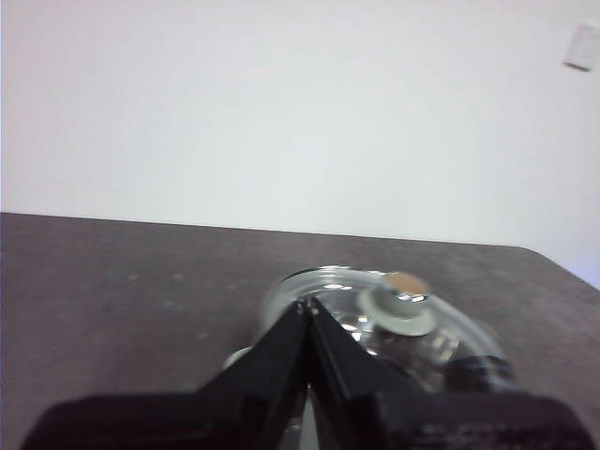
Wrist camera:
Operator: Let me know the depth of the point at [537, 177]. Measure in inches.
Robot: About 39.9 inches
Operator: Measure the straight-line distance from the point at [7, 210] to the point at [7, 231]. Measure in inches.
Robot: About 5.6 inches
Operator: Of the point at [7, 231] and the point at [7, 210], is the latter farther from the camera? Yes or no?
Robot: Yes
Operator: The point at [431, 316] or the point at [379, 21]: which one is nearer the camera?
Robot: The point at [431, 316]
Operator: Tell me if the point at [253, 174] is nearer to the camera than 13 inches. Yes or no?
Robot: No
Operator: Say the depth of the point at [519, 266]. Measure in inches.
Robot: About 37.1 inches
